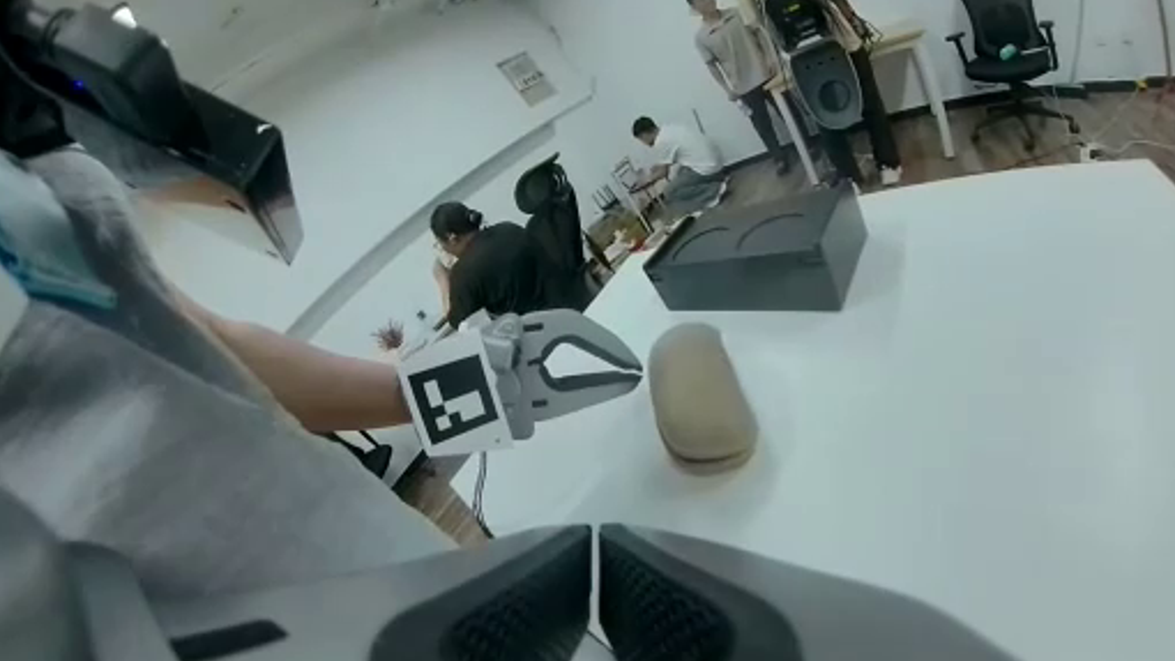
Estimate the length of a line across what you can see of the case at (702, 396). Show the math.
Real span ≈ 7.4 cm
Opposite edges: (654, 418), (739, 381)
Span in the image = √((739 - 654)² + (418 - 381)²) = 93 px
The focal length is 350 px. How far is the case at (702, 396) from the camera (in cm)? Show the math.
Distance = focal length · real span / span in the image = 350 · 7.4 / 93 = 27.8 cm
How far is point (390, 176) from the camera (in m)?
2.113
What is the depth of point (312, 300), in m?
1.895
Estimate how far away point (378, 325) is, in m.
2.153
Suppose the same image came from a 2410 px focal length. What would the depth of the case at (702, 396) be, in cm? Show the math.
Distance = focal length · real span / span in the image = 2410 · 7.4 / 93 = 191.8 cm
